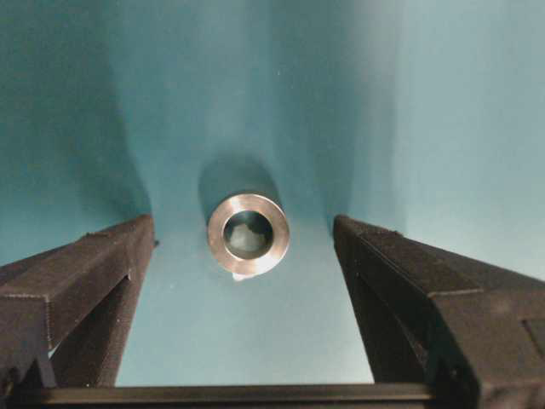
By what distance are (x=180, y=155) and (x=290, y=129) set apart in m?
0.033

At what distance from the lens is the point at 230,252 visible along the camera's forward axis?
0.160 m

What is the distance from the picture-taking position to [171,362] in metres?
0.168

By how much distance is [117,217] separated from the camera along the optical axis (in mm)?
161

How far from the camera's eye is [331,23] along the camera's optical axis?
15.3 cm

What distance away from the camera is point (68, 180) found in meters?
0.159

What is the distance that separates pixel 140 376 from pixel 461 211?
111 millimetres

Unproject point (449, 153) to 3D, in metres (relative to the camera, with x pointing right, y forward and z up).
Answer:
(0.055, 0.159, 0.014)

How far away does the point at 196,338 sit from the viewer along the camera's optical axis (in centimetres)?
16.7

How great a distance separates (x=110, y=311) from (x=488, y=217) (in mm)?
112

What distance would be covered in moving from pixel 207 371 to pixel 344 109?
0.296 ft

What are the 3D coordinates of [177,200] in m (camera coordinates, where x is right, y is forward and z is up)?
(-0.025, 0.160, 0.000)

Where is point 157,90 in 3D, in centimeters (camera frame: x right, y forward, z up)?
(-3.0, 15.5, 3.2)

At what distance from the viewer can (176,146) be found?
15.8cm

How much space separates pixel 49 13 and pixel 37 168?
44 millimetres

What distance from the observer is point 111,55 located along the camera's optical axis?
6.05 inches

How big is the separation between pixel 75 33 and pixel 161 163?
4.3 cm

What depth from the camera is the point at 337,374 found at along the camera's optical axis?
0.559 feet
